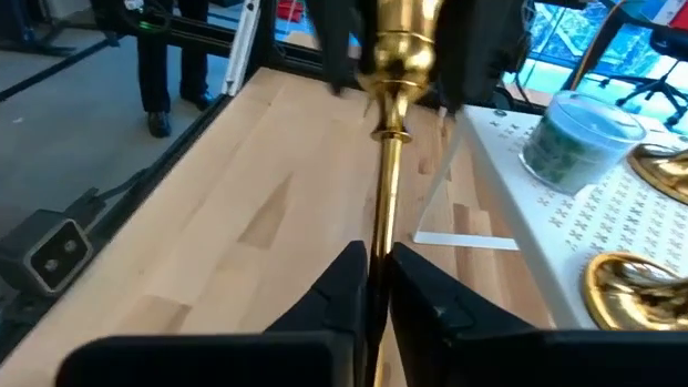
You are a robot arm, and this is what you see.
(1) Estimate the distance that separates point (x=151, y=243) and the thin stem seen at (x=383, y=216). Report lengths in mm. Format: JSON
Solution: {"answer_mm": 289}
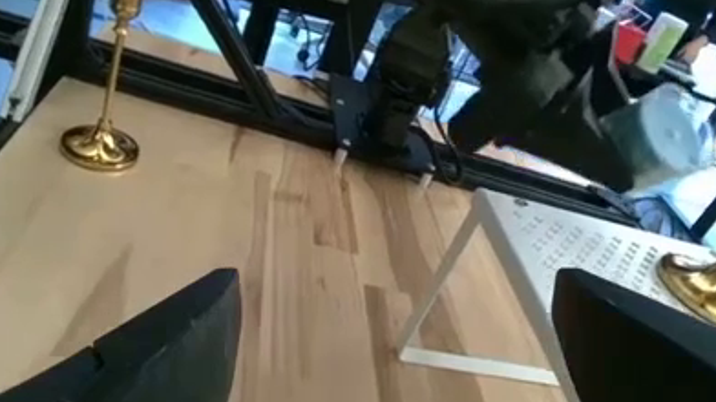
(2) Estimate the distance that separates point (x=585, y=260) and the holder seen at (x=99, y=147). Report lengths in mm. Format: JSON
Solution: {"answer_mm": 413}
